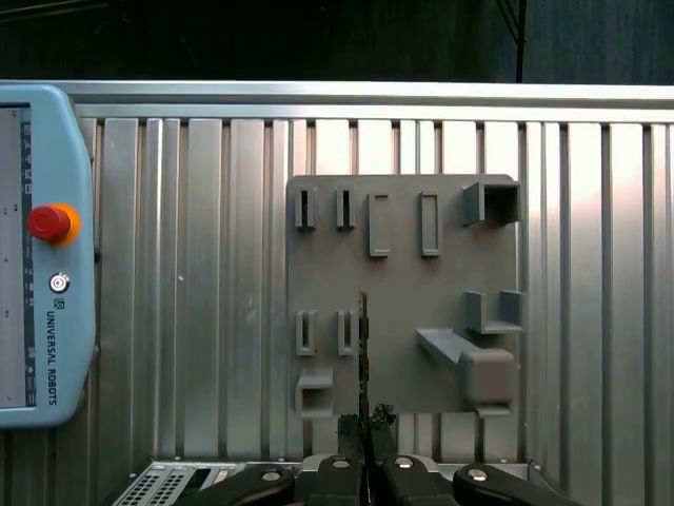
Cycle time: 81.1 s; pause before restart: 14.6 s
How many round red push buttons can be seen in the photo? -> Just one
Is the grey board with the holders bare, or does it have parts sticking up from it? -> It has several grey holders sticking up from it.
how far away is the red button at (48, 222) from the pale blue teach pendant at (41, 317)
(in inches) Leave out the unit. -> 3.3
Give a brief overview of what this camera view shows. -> A grey board fitted with holders of various shapes rests on a ridged metal surface. A light blue robot control pendant lies at the left, and dark gripper parts reach in from the bottom.
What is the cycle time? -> 81.1 s
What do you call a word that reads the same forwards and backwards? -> A word that reads the same in both directions is called a palindrome.
What is the depth value of the spot at pixel (18, 54) (inches)? Leave out the unit. -> 47.6
Could you check which is nearer to the camera, the spot at pixel (151, 46) or the pale blue teach pendant at (41, 317)? -> pale blue teach pendant at (41, 317)
